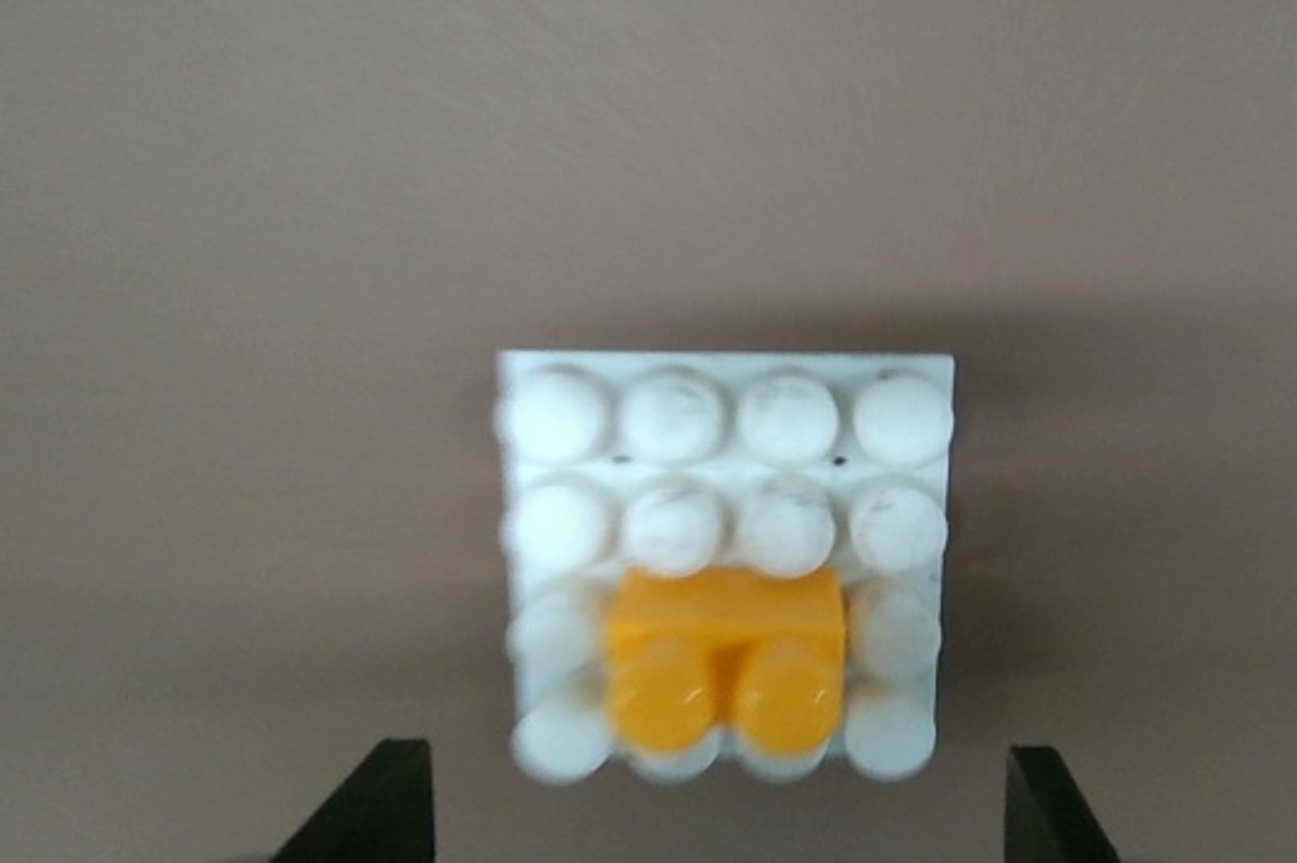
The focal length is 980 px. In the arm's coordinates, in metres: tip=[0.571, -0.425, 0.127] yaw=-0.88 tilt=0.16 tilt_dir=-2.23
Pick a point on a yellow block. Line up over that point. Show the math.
Yellow block: at (736, 648)
Where the gripper would land: (734, 511)
Gap right in the image ~ 0.001 m
Gap up in the image ~ -0.024 m
Image right, in the arm's axes = (cos(yaw), sin(yaw)) = (cos(-0.88), sin(-0.88)) = (0.637, -0.771)
Image up, in the arm's axes = (-sin(yaw), cos(yaw)) = (0.771, 0.637)
Move = gap right * image right + gap up * image up = 0.001 * (0.637, -0.771) + (-0.024) * (0.771, 0.637) = (-0.018, -0.016) m
Goal = tip + move = (0.571, -0.425) + (-0.018, -0.016) = (0.553, -0.441) m
Length of the move = sqrt((-0.018)**2 + (-0.016)**2) = 0.024 m
Already lined up (within 0.02 m)? 0.024 >= 0.02, so no
